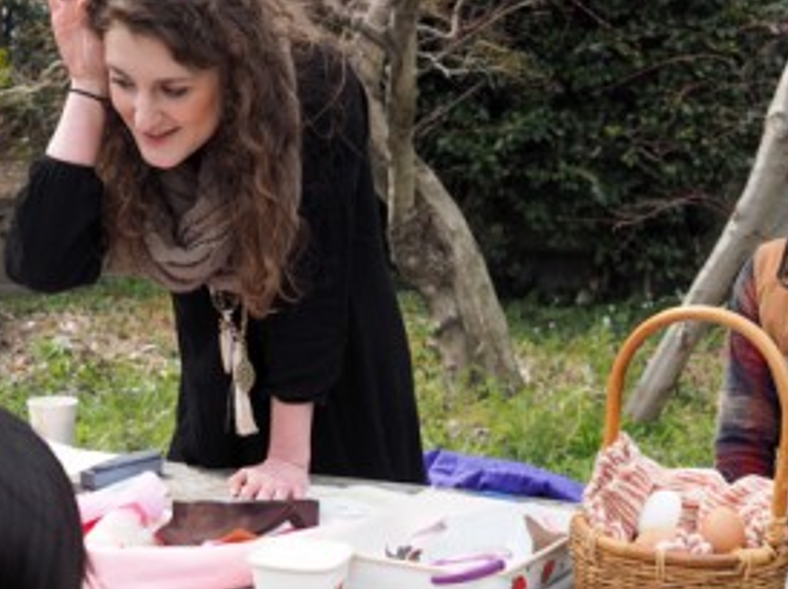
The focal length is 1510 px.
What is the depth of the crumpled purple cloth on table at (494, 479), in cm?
324.4
